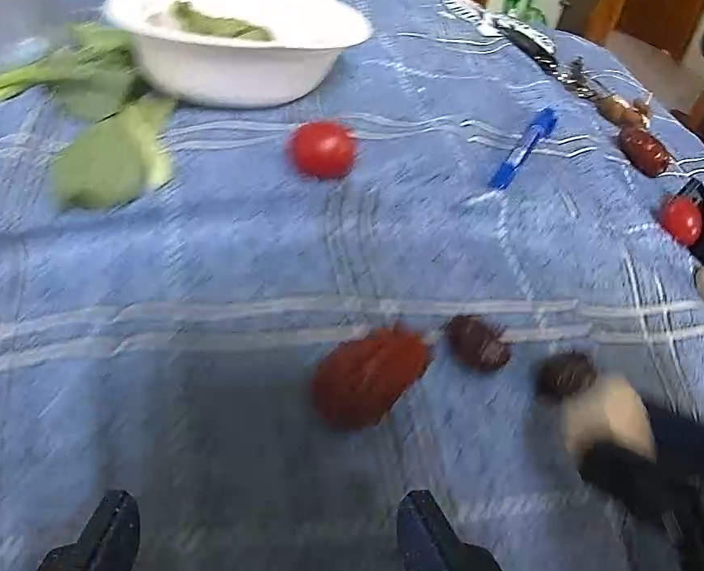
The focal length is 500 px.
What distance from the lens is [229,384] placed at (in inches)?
6.54

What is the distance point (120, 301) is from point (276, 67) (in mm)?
147

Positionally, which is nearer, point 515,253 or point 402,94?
point 515,253

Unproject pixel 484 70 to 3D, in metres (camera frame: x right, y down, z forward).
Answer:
(0.112, -0.177, 0.373)

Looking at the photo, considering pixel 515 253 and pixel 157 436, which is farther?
pixel 515 253

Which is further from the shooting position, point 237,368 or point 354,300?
point 354,300

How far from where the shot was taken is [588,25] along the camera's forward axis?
0.807 meters

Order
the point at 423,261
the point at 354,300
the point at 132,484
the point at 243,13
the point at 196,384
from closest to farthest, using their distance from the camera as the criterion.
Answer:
the point at 132,484 < the point at 196,384 < the point at 354,300 < the point at 423,261 < the point at 243,13

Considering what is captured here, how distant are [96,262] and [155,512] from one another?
0.108 metres

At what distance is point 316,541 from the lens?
0.139 meters

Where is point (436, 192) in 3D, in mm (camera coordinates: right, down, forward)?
(43, -47, 246)

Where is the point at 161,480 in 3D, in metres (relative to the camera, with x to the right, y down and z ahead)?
(-0.059, 0.061, 0.140)

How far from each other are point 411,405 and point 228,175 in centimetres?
13.7

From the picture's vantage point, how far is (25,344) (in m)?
0.159

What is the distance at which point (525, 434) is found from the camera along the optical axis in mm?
178

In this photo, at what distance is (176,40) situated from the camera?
0.696 feet

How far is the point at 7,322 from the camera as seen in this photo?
0.536ft

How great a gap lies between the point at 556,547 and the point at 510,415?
5.4 centimetres

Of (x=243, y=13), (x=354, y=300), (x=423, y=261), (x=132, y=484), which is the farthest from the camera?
(x=243, y=13)

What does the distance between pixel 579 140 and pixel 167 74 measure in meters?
0.277

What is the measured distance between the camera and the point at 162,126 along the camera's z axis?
250 millimetres

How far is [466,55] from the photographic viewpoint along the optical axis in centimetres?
38.4

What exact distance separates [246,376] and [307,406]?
0.079 ft
